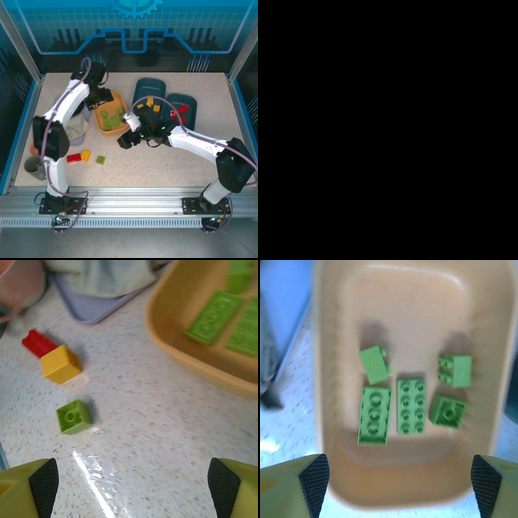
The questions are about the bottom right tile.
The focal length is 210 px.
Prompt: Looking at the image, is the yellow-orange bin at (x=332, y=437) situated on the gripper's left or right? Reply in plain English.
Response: The side of the gripper that the yellow-orange bin at (x=332, y=437) is on is the left.

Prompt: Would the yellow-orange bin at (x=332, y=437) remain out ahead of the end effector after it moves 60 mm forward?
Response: Yes

